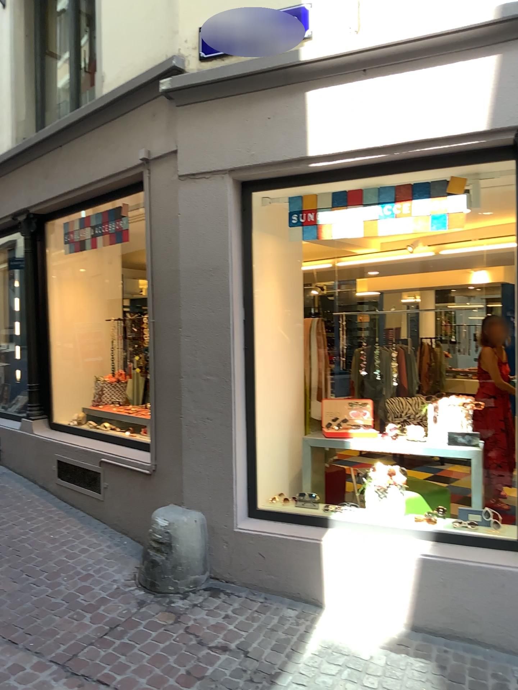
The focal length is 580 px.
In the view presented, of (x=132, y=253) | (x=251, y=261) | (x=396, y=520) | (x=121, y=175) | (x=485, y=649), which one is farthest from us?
(x=132, y=253)

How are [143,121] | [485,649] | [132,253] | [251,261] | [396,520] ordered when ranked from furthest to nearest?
[132,253], [143,121], [251,261], [396,520], [485,649]

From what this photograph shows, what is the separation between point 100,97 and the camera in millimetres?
4297

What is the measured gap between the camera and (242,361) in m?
3.72

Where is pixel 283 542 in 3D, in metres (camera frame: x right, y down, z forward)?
(0.14, 1.24, 3.58)

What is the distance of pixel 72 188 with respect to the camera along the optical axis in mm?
4793

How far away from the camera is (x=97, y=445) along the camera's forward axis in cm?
477

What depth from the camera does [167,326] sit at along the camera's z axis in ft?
12.6

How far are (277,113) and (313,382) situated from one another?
2.01 meters

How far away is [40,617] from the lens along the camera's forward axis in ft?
10.6

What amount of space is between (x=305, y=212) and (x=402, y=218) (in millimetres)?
605

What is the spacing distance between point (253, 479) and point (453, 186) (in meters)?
2.25

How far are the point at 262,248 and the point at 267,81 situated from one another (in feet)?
3.39

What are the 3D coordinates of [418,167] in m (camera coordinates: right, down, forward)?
(0.92, -1.03, 3.37)

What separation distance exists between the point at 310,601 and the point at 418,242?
7.36ft

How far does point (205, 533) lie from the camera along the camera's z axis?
12.3 ft

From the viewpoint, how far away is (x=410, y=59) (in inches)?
125

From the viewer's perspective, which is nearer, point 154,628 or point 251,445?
point 154,628

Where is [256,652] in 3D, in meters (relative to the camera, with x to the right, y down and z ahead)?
(-0.02, 1.61, 2.99)

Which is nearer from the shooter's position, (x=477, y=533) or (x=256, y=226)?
(x=477, y=533)

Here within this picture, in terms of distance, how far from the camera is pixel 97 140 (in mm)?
4516

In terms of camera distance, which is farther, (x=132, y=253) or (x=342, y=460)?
(x=132, y=253)

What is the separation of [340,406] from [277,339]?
0.71 metres
